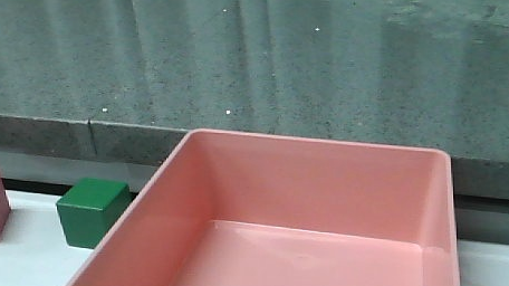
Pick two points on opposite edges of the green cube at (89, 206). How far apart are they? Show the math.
Actual size ≈ 6.7 cm
Edge pixels: (66, 236), (111, 180)
Size in pixels = √((111 - 66)² + (236 - 180)²) = 72 px
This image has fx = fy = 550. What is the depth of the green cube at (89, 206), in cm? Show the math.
Depth = focal length × actual size / size in pixels = 550 × 6.7 / 72 = 51.2 cm
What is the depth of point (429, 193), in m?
0.501
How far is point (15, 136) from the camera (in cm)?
56.9
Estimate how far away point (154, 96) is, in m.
0.600
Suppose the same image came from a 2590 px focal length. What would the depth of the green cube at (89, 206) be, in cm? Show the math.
Depth = focal length × actual size / size in pixels = 2590 × 6.7 / 72 = 241.0 cm
